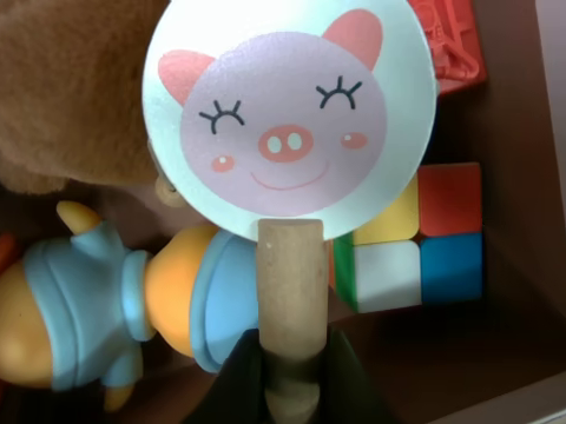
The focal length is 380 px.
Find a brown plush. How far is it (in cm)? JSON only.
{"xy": [38, 59], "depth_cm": 8.6}
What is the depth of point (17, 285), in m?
0.124
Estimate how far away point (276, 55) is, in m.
0.067
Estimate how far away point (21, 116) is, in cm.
9.3
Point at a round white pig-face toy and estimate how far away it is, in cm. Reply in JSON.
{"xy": [278, 143], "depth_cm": 7.3}
